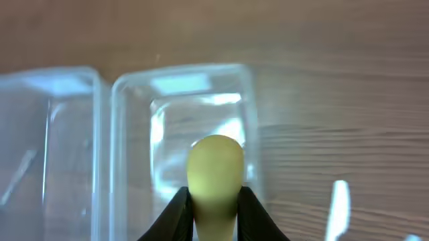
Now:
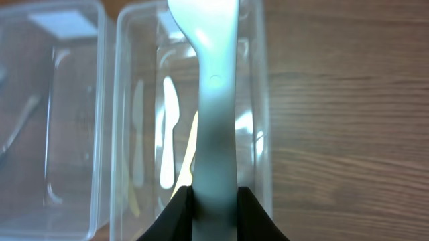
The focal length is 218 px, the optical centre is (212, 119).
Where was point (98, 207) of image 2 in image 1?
out of view
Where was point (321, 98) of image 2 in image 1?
[311, 150]
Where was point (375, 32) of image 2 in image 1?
[357, 85]
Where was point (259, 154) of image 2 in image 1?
hidden
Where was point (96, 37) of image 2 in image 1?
[91, 94]
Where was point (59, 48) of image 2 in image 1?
[55, 103]
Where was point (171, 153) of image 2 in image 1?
hidden
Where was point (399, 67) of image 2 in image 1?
[382, 119]
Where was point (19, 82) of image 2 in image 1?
[15, 135]
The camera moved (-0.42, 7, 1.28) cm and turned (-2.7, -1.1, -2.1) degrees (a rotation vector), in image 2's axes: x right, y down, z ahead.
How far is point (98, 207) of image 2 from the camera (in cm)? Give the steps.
Match in image 1: out of view, so can't triangulate
Depth ≈ 36.4 cm
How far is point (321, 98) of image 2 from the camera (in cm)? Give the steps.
Match in image 1: (311, 150)
Lens distortion: small
Corrected for the turn = (311, 150) rotated by (2.7, 1.1, 2.1) degrees = (314, 143)
Parallax in y = 143 − 98 = 45 px
Pixels from centre = 143 − 119 = 24 px
Depth = (focal length × move down − pixels from centre × move ahead) / parallax = (218 × 7 − 24 × 1.28) / 45 = (1526 − 30.72) / 45 = 1495.28 / 45 = 33.2 cm
